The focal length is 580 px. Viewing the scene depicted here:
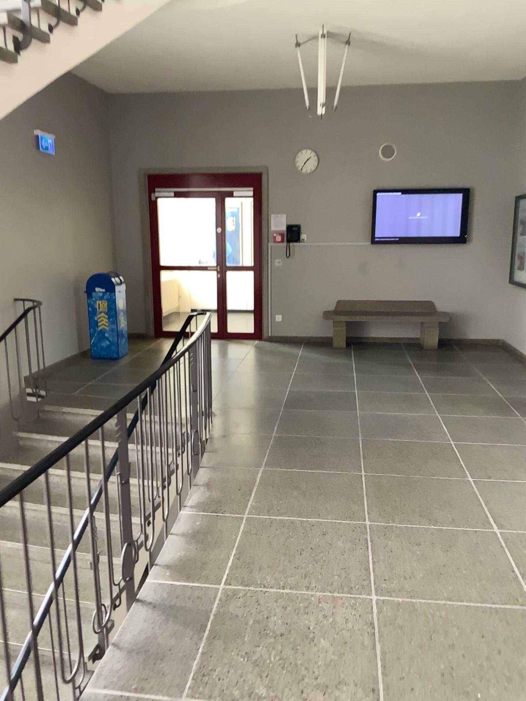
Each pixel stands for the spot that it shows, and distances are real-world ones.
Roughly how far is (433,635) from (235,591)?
0.85 metres

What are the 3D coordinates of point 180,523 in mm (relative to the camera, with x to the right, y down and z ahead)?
(-448, 995, 3229)

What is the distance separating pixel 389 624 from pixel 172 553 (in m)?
1.12

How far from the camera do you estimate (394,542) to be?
9.93 feet

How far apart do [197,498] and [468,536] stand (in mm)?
1543

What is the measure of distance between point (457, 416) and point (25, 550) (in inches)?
142

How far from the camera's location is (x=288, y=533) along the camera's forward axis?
3.11 metres

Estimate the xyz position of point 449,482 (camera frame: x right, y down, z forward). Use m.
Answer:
(1.19, 0.89, 3.73)

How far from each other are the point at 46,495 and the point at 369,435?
8.96 ft

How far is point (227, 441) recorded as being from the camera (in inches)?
175

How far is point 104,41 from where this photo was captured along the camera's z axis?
354cm

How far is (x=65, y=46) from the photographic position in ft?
10.8

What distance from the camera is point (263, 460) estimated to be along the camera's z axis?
4090mm

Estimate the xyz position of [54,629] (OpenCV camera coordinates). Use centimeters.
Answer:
(-81, 113, 230)

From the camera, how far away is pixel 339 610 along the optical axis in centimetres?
249

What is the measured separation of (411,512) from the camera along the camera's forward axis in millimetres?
3344

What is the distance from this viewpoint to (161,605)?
2.54 meters
